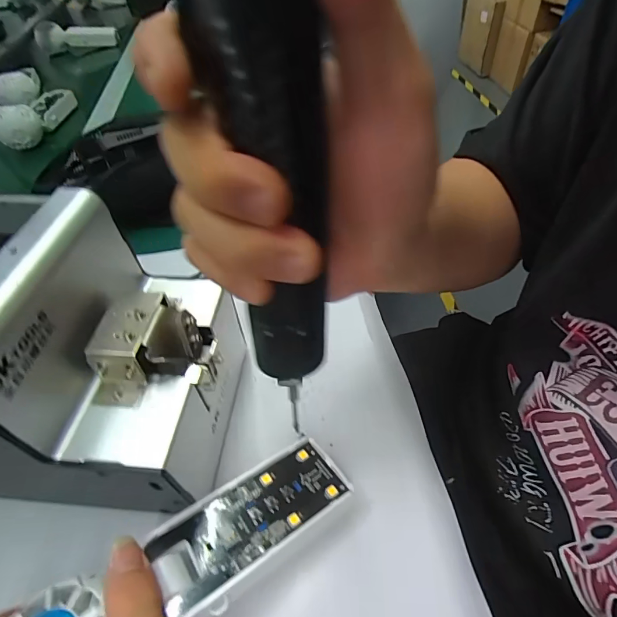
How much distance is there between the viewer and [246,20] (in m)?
0.114

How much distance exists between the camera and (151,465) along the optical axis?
0.589 feet

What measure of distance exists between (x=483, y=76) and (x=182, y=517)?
2848mm

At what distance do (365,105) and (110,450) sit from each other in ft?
0.597

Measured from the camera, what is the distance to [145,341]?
20.1 cm

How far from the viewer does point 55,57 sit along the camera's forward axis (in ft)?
3.202

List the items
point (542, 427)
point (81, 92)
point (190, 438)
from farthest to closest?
point (81, 92), point (542, 427), point (190, 438)

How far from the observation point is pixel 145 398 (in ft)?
0.665

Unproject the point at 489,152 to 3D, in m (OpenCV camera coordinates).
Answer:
(0.138, -0.119, 0.299)

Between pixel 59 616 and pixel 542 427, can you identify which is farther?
pixel 542 427

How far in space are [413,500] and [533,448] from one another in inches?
4.82

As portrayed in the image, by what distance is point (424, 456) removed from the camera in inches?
10.44

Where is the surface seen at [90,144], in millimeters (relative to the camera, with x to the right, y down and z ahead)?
(-246, -185, 446)

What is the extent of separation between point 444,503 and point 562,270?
0.169 m

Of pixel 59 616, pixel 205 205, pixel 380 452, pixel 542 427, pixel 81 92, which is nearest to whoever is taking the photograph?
pixel 205 205

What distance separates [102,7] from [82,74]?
0.476m

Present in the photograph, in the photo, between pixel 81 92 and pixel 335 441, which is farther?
pixel 81 92

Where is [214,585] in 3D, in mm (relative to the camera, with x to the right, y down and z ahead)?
(-43, 128, 180)

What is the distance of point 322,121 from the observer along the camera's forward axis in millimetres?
128

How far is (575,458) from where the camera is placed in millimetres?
271

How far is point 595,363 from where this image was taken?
0.828 ft

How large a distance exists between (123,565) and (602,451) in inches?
11.45

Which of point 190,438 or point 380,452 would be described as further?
point 380,452
